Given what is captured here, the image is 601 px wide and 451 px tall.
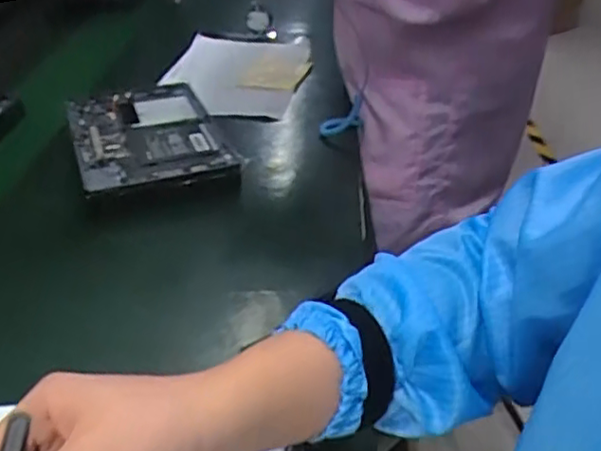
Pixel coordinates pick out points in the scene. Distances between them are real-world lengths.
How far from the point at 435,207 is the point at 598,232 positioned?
0.576 metres

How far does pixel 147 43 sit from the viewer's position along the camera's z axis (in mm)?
1220

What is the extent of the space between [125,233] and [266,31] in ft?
1.604

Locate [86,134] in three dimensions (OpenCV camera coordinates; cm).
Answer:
(-24.6, -10.5, 72.4)

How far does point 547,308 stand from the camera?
0.325 m

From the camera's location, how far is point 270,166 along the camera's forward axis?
0.755 metres

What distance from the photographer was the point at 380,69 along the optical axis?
2.494 feet

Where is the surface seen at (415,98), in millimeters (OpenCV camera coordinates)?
(146, -162, 797)

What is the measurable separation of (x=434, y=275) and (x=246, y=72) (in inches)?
26.56

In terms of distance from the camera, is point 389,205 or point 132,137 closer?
point 132,137

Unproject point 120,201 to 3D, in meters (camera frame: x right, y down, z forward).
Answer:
(-0.182, -0.024, 0.636)

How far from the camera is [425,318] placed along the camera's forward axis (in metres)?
0.351

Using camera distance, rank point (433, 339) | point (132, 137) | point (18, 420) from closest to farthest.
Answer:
1. point (18, 420)
2. point (433, 339)
3. point (132, 137)

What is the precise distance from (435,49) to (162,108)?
0.331 metres

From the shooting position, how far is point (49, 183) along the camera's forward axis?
2.156 feet

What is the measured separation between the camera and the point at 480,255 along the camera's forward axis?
1.267 ft

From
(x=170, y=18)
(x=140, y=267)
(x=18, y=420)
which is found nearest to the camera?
(x=18, y=420)

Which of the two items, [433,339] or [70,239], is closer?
[433,339]

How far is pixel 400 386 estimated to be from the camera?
355mm

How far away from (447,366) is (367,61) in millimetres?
483

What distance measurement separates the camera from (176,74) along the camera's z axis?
0.907m

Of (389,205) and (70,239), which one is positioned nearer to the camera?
(70,239)

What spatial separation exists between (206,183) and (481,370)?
0.381 metres
